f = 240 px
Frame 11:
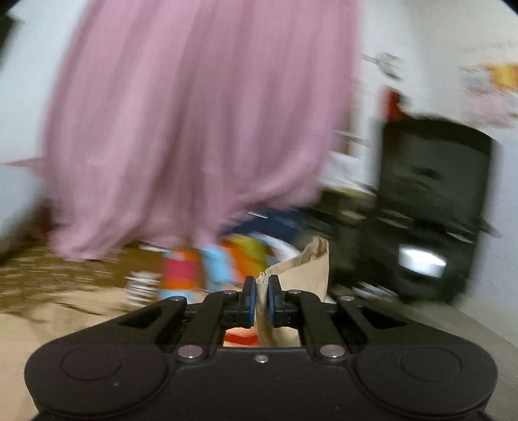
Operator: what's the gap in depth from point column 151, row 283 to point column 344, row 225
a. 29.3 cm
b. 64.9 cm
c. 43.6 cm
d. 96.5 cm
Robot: c.
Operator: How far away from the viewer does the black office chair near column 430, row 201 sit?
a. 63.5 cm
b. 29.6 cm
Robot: a.
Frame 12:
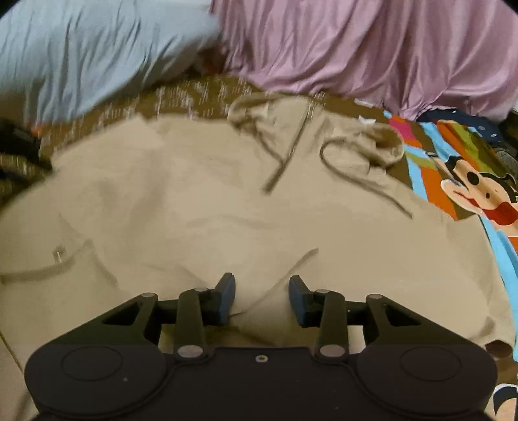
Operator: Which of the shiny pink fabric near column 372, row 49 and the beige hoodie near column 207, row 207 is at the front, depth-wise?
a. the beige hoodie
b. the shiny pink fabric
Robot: a.
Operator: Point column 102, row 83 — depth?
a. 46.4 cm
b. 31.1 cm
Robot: a.
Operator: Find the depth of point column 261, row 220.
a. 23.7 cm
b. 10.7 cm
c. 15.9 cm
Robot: a.
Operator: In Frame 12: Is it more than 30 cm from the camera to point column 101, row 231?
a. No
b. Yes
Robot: a.
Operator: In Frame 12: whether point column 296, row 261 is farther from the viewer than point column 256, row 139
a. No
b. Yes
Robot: a.
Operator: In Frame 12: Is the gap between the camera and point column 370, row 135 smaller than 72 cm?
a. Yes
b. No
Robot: a.
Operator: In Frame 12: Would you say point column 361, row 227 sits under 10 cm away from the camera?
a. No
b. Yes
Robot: a.
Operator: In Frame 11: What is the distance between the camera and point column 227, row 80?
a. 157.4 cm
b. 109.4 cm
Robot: b.
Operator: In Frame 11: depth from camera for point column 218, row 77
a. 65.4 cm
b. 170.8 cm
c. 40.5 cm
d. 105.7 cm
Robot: d.
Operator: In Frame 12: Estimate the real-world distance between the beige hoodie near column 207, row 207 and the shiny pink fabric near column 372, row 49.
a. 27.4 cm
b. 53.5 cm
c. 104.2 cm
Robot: c.
